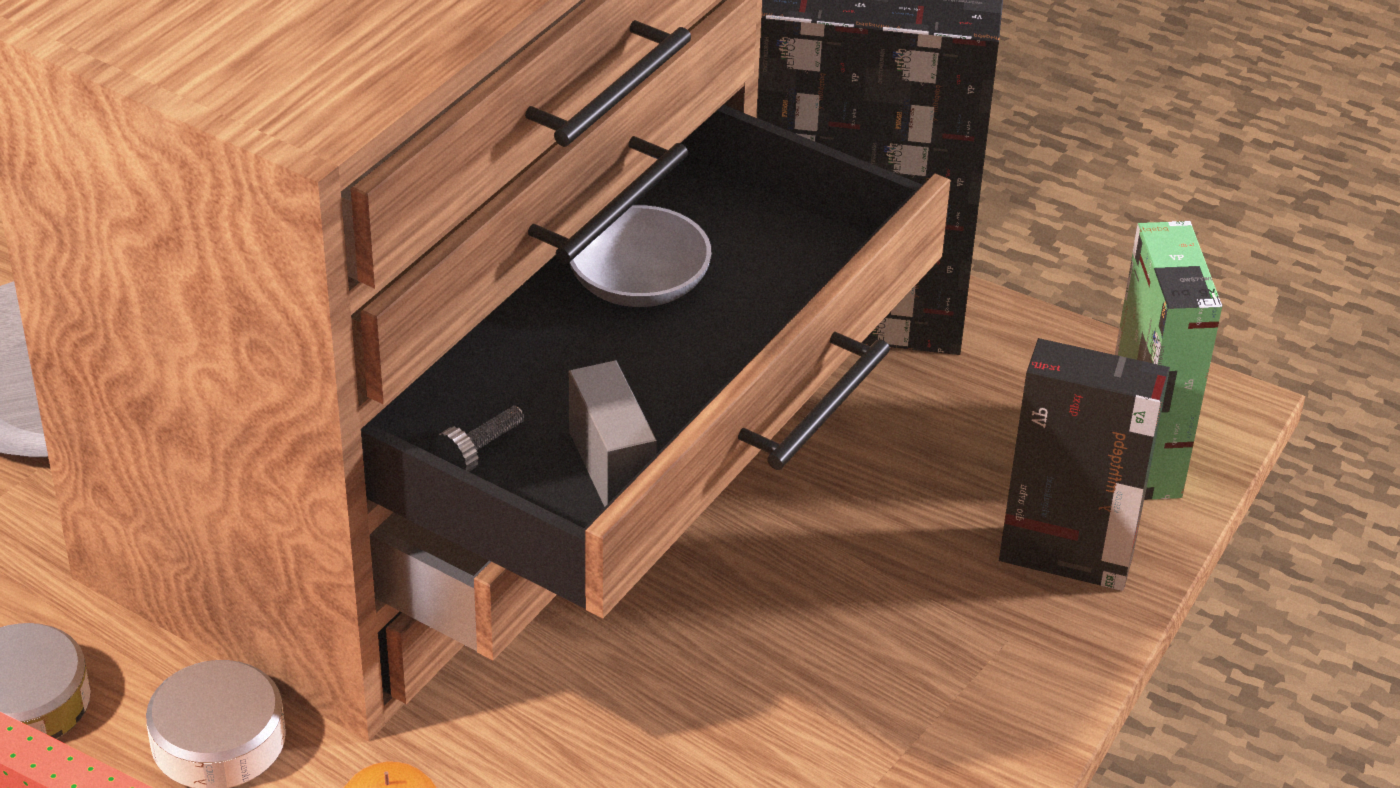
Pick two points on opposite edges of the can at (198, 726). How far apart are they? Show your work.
True size ≈ 8.4 cm
Opposite edges: (148, 733), (283, 716)
Apparent size = √((283 − 148)² + (733 − 716)²) = 136 px
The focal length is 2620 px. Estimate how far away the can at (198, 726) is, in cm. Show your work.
Depth = focal length × true size ÷ apparent size = 2620 × 8.4 ÷ 136 = 161.8 cm
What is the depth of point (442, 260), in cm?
149.7
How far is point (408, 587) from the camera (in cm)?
160.1
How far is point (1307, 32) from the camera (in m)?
3.705
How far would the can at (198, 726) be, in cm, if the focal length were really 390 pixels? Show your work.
Depth = focal length × true size ÷ apparent size = 390 × 8.4 ÷ 136 = 24.1 cm
